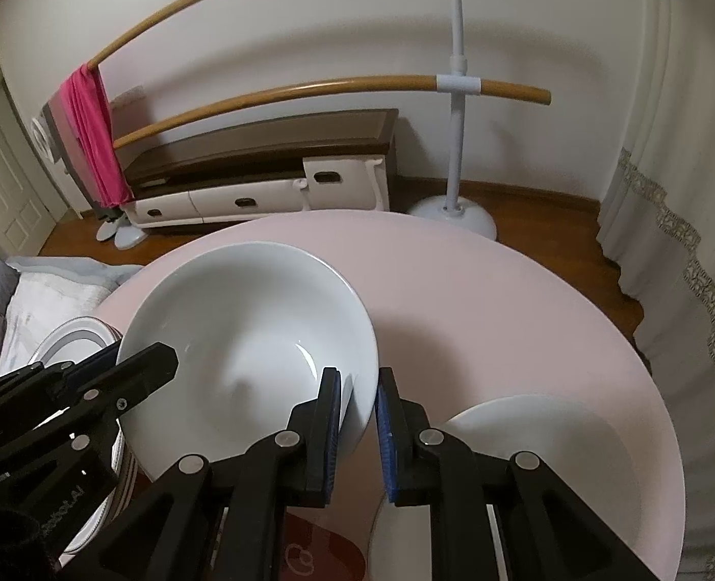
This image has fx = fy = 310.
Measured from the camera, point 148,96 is 1.16 m away.
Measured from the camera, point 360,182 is 1.07 m away.
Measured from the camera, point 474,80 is 0.70 m away.
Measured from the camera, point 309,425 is 0.08 m away.
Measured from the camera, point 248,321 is 0.16 m away.
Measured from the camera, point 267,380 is 0.15 m away.
